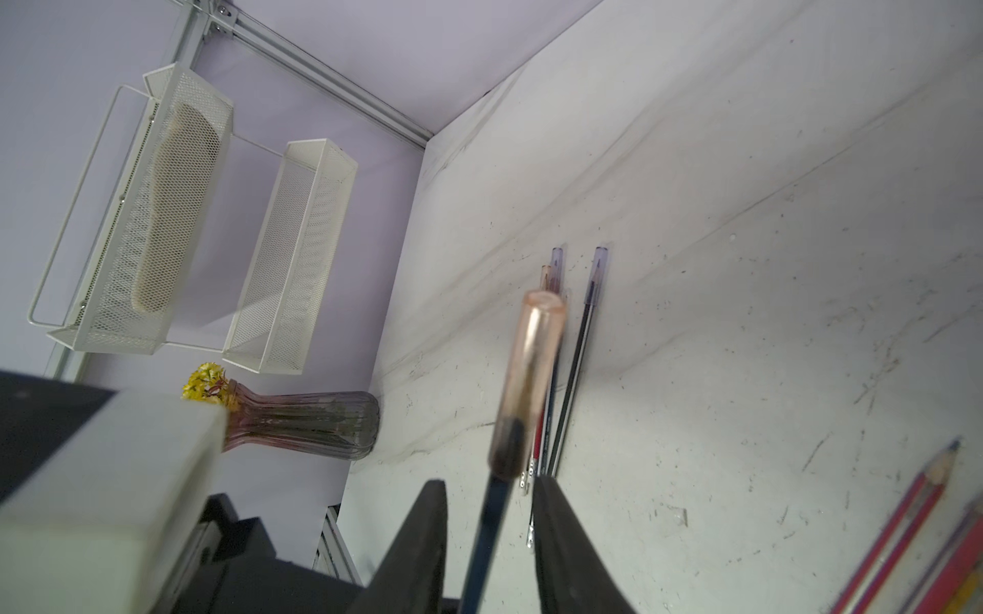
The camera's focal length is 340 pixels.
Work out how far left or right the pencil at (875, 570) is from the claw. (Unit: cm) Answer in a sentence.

The side offset from the fingertips to the pencil at (875, 570) works out to 16.2 centimetres to the right.

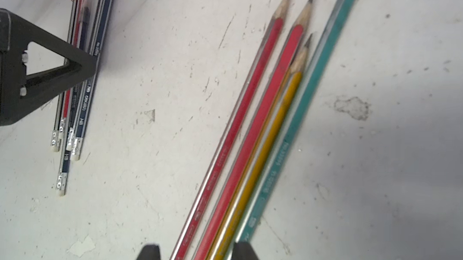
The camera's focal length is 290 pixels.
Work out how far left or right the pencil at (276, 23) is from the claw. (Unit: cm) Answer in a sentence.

The side offset from the fingertips to the pencil at (276, 23) works out to 4.4 centimetres to the right.

